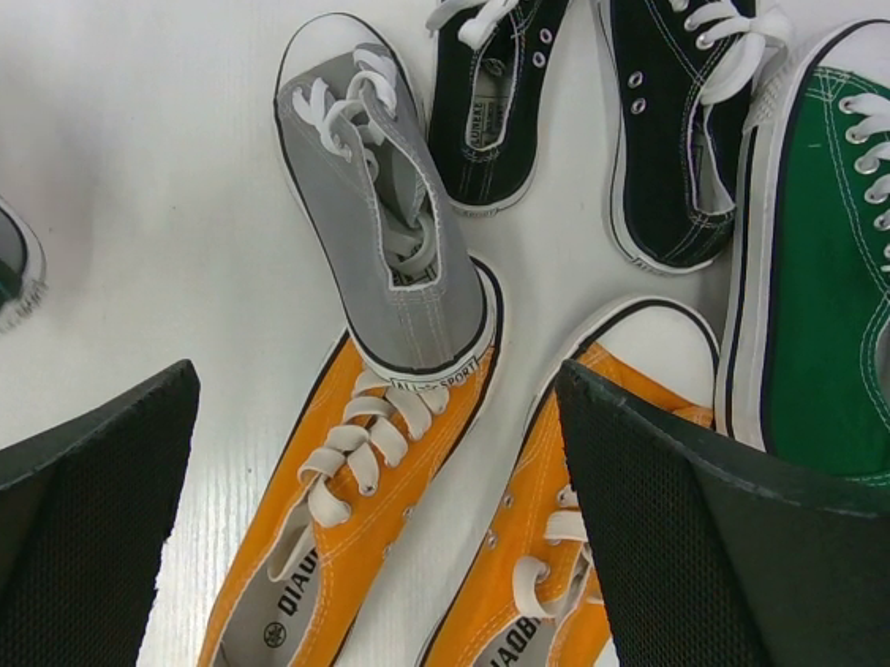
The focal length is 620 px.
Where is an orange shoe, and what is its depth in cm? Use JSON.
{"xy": [372, 441], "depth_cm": 28.1}
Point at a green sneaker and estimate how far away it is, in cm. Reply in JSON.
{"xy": [803, 386], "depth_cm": 26.5}
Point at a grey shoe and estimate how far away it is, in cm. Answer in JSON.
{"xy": [418, 299], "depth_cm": 22.7}
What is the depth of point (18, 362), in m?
0.377
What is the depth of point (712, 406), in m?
0.295
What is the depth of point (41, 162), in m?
0.412
